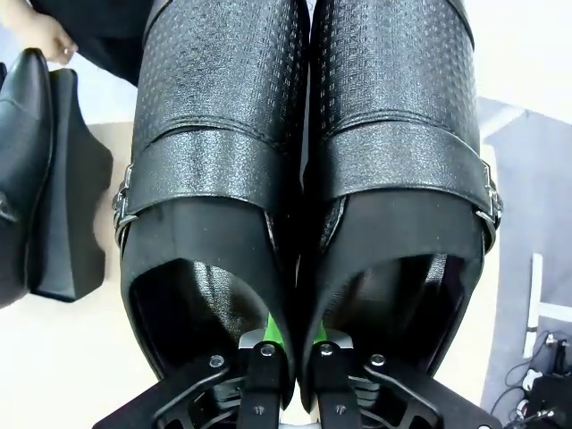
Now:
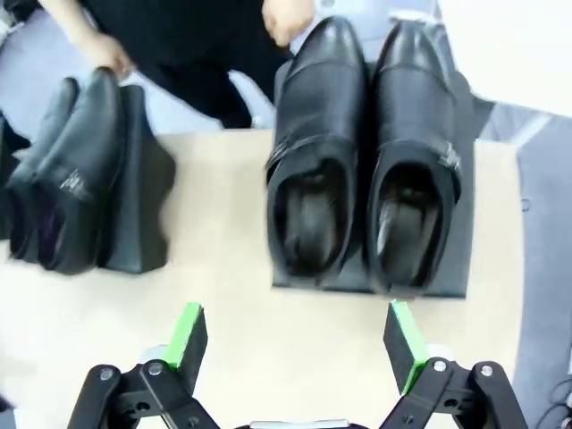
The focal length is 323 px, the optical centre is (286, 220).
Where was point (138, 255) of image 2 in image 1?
[71, 275]
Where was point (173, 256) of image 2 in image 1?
[113, 271]
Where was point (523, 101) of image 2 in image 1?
[507, 101]
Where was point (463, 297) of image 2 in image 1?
hidden
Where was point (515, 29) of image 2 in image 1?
[502, 22]
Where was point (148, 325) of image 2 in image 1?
[92, 347]
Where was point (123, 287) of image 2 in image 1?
[62, 303]
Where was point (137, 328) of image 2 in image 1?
[80, 349]
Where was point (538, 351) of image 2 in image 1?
[492, 337]
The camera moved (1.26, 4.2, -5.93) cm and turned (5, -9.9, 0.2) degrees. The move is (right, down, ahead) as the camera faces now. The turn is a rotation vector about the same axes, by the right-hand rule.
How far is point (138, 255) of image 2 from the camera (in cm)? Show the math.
Same point in image 1: (71, 275)
Lens distortion: too large to triangulate
Depth by eye ≈ 36.9 cm
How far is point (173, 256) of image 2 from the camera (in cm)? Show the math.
Same point in image 1: (113, 271)
Lens distortion: too large to triangulate
Depth by eye ≈ 43.1 cm
